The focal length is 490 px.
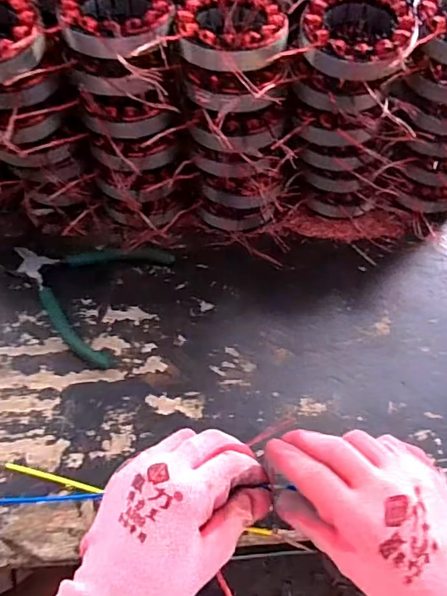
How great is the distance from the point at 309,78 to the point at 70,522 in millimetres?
378

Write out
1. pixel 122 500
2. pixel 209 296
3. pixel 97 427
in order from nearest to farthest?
1. pixel 122 500
2. pixel 97 427
3. pixel 209 296

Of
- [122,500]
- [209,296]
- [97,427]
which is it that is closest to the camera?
[122,500]

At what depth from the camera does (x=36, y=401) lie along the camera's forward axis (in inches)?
15.90

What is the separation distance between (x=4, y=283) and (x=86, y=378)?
0.127 m

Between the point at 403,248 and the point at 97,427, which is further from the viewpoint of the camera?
the point at 403,248

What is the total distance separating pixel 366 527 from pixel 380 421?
14.3 centimetres

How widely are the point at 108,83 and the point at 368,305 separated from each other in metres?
0.294

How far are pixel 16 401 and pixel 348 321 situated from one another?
0.290m

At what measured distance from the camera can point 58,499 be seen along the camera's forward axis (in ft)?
1.195

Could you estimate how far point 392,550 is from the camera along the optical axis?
26.0cm

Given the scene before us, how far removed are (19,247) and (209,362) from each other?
0.217m

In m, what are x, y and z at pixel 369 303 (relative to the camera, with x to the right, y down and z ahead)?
(0.138, 0.004, 0.458)

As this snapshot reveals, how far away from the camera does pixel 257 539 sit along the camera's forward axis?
35.3 cm

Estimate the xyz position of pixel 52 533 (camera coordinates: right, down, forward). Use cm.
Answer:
(-11.7, 16.2, 35.2)

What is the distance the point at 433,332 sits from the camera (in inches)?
17.40

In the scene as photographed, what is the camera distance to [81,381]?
1.355 feet

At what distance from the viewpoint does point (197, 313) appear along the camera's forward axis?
0.447 metres

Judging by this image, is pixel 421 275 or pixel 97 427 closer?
pixel 97 427

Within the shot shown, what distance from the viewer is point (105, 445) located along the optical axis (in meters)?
0.385

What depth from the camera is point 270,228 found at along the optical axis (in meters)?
0.505

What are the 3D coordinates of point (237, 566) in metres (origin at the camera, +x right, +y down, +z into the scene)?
(0.025, 0.448, 0.843)

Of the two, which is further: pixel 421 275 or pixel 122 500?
pixel 421 275
